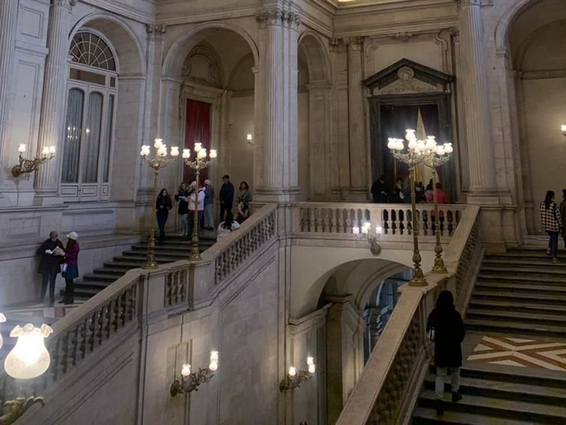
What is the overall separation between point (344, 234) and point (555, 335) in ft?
19.3

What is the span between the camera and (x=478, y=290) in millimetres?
9148

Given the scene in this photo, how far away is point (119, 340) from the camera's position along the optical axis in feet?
26.0

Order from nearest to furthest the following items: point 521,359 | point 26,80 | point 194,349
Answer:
point 521,359, point 194,349, point 26,80

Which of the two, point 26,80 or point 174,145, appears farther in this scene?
point 174,145

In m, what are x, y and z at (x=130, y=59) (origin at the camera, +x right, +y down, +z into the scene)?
(-5.04, -5.06, 15.01)

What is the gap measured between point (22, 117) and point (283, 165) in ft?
22.6

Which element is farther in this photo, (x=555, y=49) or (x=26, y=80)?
(x=555, y=49)

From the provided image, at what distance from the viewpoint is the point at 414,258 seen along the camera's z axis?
24.3ft

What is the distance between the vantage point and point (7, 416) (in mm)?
2973

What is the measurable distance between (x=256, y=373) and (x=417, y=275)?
21.5 feet

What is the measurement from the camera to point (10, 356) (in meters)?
2.94

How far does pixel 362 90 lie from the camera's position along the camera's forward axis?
1638 centimetres

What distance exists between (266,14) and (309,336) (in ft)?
32.8

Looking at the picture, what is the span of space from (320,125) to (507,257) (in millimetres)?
8299

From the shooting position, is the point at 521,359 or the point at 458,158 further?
the point at 458,158

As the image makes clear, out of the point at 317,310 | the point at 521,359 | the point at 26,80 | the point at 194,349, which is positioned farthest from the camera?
the point at 317,310

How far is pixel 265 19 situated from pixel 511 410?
1230 cm

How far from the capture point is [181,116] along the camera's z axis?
641 inches

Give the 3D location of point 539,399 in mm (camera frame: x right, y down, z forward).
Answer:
(3162, 2306, 5534)

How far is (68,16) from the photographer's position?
12271 mm

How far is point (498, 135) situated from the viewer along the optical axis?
12394 millimetres

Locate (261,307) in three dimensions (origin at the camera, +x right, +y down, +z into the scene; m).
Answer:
(-0.58, 2.53, 12.03)
